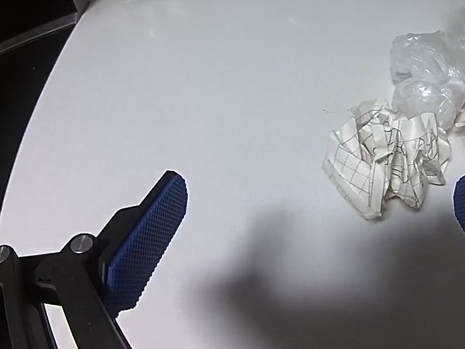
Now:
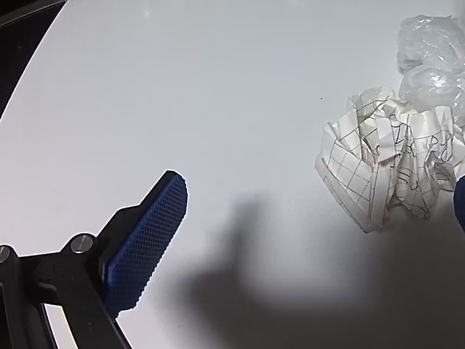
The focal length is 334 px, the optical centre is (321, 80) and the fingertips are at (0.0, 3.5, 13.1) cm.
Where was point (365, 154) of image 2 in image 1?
[363, 155]
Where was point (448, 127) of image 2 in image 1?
[433, 130]
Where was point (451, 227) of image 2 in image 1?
[444, 219]
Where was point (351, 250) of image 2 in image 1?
[355, 238]
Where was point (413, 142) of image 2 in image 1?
[403, 144]
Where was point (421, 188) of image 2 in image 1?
[412, 181]
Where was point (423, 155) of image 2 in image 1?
[413, 154]
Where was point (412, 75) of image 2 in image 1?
[403, 86]
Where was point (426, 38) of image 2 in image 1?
[414, 54]
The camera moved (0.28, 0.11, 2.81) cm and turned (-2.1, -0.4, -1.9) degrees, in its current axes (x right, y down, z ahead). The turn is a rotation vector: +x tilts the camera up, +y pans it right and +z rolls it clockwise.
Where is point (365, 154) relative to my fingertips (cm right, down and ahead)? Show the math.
In image 1: (363, 155)
Lens distortion: small
Without the rotation = (363, 155) rotated by (2.1, 0.4, 1.9) degrees = (363, 144)
Shift in y = 144 − 154 = -10 px
Pixels from centre = 144 − 80 = 64 px
Depth = (focal length × move down − pixels from centre × move ahead) / shift = (334 × 0.11 − 64 × 2.81) / (-10) = (36.74 − 179.84) / (-10) = -143.1 / (-10) = 14.3 cm
Right of the camera = (x − centre x) × depth / focal length = (365 − 321) × 14.3 / 334 = 1.9 cm
Down from the camera = (y − centre y) × depth / focal length = (154 − 80) × 14.3 / 334 = 3.2 cm
From the fingertips = (right, down, depth) − fingertips = (1.9, 3.2, 14.3) − (0.0, 3.5, 13.1) = (1.9, -0.3, 1.2) cm
Would the fingertips close on that exact spot? maybe
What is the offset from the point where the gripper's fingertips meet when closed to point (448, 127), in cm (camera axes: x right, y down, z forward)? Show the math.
In image 1: (433, 130)
Lens distortion: too large to triangulate
Estimated depth ≈ 14.6 cm
Right of the camera ≈ 5.9 cm
Down from the camera ≈ 2.1 cm
From the fingertips = (right, down, depth) − fingertips = (5.9, 2.1, 14.6) − (0.0, 3.5, 13.1) = (5.9, -1.4, 1.5) cm
Would the fingertips close on that exact spot? no
